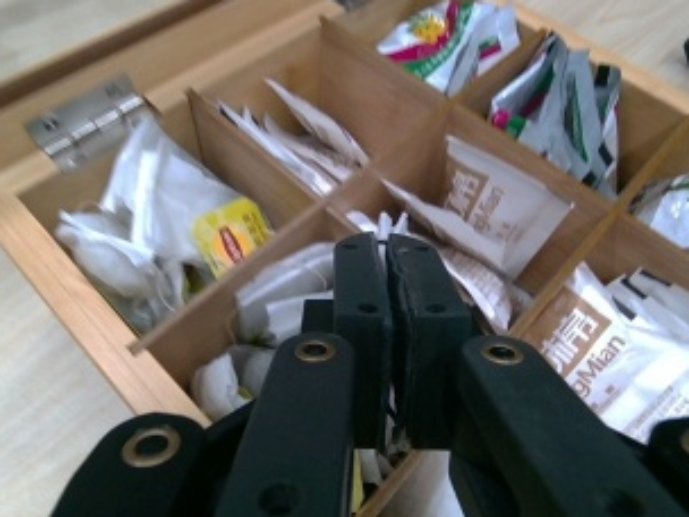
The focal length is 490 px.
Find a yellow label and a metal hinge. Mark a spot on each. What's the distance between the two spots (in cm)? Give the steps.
Yellow label: at (232, 236), depth ≈ 16.6 cm
Metal hinge: at (87, 116), depth ≈ 17.0 cm
Offset in the image plane ≈ 6.7 cm
Depth offset = 17.0 - 16.6 = 0.4 cm
Straight-line distance = √(offset in the image plane² + depth offset²) = √(6.7² + 0.4²) = 6.7 cm
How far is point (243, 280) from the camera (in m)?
0.147
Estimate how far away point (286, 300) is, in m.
0.144
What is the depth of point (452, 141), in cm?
17.9
